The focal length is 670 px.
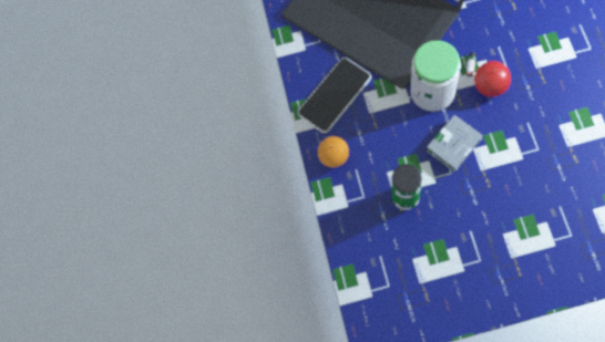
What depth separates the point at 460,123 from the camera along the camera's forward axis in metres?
1.292

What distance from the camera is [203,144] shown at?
233.1 cm

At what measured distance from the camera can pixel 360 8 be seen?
141.0 cm

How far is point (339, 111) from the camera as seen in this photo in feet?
4.432

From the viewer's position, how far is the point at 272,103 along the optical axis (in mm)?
2343

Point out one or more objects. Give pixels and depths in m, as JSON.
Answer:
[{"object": "jar", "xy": [434, 75], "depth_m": 1.200}, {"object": "can", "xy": [406, 186], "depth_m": 1.158}, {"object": "phone", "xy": [334, 95], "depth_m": 1.363}]

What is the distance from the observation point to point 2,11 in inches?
102.33

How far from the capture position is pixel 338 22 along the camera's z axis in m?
1.406

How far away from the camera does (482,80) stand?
4.197ft

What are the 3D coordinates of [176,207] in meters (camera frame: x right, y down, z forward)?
(-0.417, 0.121, 2.277)
